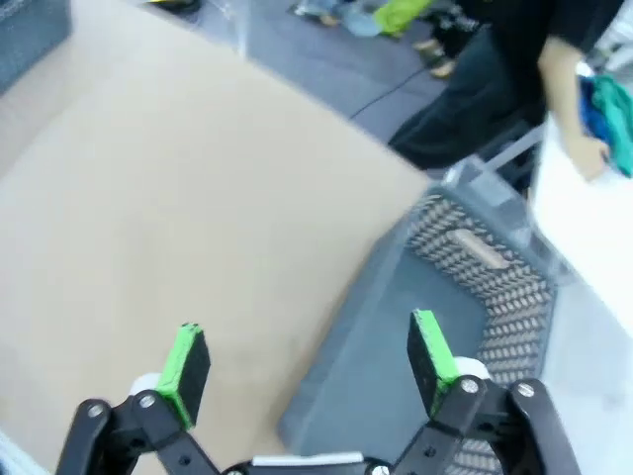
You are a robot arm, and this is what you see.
(1) From this vantage point, how far off is pixel <191, 153>? In cm, please. Format: JSON
Solution: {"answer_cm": 41.8}
(2) From this vantage point, how far off is pixel <268, 389>? In cm, please. Format: JSON
Solution: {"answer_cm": 35.9}
(3) From this vantage point, how far off is pixel <587, 372>? In cm, please. Format: JSON
Solution: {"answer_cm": 120.8}
(4) From this vantage point, how far off is pixel <245, 133>? In cm, please. Format: JSON
Solution: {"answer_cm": 45.0}
(5) From this vantage point, how far off is pixel <315, 451>? In cm, please. Format: JSON
Solution: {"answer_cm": 34.9}
(6) From this vantage point, how far off is pixel <78, 347>? In cm, please. Format: JSON
Solution: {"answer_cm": 31.0}
(7) Estimate the camera's range to pixel <231, 366>. In cm, please. Format: JSON
Solution: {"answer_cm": 35.6}
(8) Could you work out the distance between pixel <78, 347> and pixel <245, 133>? In cm, please. Format: JSON
Solution: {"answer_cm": 32.9}
